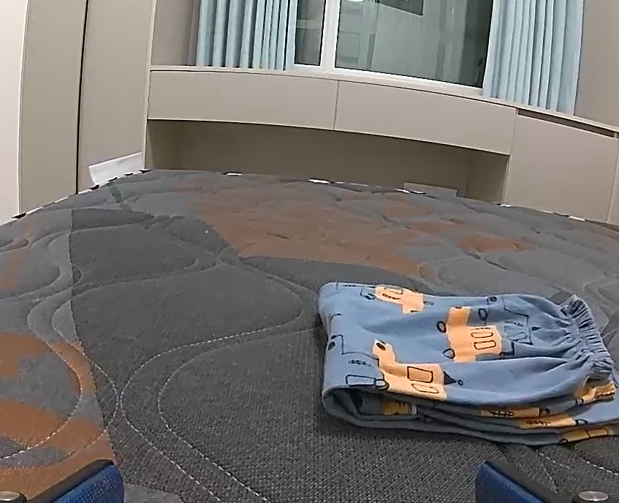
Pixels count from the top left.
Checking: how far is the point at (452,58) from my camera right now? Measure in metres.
Around 2.69 metres
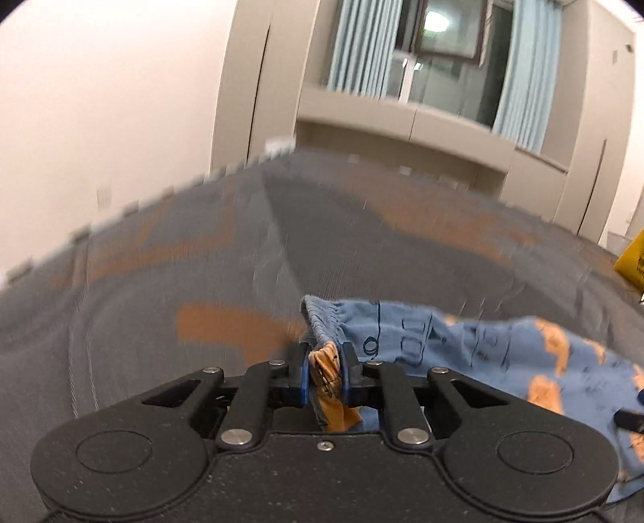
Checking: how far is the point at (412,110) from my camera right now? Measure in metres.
Around 1.52 metres
